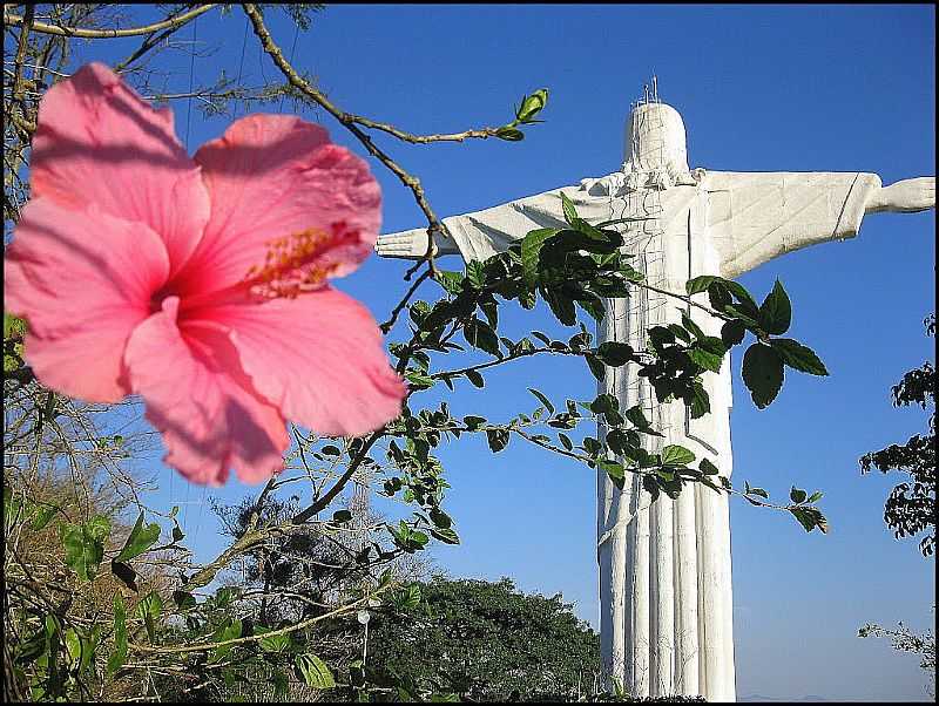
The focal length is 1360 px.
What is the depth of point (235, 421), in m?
0.422
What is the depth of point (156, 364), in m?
0.420
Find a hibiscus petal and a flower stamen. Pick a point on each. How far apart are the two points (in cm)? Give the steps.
Hibiscus petal: at (119, 160), depth: about 42.4 cm
Flower stamen: at (297, 263), depth: about 42.9 cm
Difference across the image: about 6.3 cm
Depth difference = 42.9 - 42.4 = 0.5 cm
Total distance = sqrt(difference across the image^2 + depth difference^2) = sqrt(6.3^2 + 0.5^2) = 6.3 cm
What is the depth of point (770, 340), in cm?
47.9
